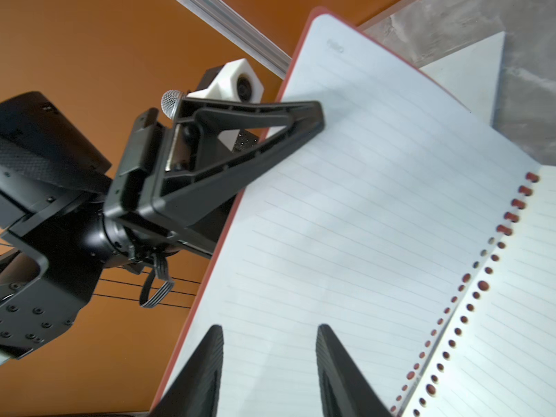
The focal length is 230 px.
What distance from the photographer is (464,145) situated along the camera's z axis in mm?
160

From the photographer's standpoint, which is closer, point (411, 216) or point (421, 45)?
point (411, 216)

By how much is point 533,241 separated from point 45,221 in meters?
0.33

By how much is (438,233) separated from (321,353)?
0.439ft

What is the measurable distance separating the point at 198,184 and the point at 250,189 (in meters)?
0.03

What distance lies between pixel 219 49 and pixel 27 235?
0.60 m

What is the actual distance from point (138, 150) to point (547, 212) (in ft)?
0.86

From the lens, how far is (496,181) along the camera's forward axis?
17.4 centimetres

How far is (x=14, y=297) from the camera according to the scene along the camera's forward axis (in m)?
0.15

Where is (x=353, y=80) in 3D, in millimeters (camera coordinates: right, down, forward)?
(42, -66, 130)

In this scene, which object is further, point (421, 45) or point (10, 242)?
point (421, 45)

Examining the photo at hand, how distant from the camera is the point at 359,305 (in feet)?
0.56

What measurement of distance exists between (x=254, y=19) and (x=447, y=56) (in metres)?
0.47

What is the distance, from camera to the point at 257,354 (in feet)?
0.51

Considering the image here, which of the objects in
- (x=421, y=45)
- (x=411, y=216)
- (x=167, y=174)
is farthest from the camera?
(x=421, y=45)

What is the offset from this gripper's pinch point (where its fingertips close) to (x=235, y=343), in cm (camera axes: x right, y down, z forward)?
(-2.5, 3.1, 5.4)

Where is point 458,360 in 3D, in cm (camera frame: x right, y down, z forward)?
(13.3, 10.4, 17.8)

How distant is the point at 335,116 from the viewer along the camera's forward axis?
132 millimetres

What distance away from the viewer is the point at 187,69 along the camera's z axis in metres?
0.57

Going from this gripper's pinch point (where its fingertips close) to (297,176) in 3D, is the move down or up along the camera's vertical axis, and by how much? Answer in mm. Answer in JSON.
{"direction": "up", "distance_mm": 67}

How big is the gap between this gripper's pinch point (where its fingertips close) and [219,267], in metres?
0.05

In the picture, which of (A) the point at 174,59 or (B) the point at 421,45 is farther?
(A) the point at 174,59

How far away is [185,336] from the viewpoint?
0.14 metres

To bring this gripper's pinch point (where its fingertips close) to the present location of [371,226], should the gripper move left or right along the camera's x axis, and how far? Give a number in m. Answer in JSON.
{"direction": "right", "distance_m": 0.064}

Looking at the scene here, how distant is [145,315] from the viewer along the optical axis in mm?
624

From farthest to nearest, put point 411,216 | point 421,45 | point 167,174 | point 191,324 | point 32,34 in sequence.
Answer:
point 32,34 → point 421,45 → point 411,216 → point 191,324 → point 167,174

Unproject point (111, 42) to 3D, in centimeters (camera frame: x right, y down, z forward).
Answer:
(-37.4, -34.5, 50.2)
